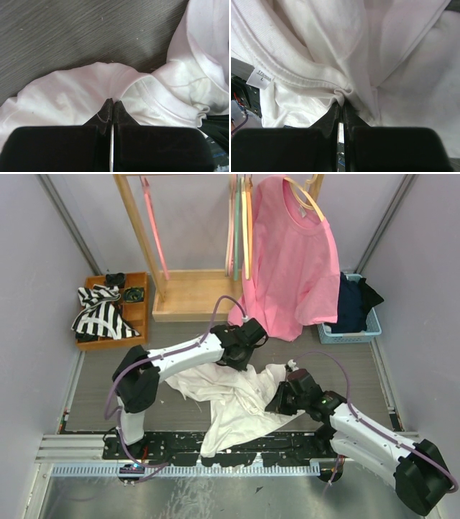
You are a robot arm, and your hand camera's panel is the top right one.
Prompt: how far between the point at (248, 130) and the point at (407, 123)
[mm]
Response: 133 mm

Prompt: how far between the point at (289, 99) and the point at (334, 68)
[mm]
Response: 122 mm

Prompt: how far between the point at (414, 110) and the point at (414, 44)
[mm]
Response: 59 mm

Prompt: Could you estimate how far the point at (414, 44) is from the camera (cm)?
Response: 10.4 cm

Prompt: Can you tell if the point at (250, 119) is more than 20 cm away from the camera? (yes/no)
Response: yes

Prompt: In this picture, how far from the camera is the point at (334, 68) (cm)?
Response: 14.0 cm

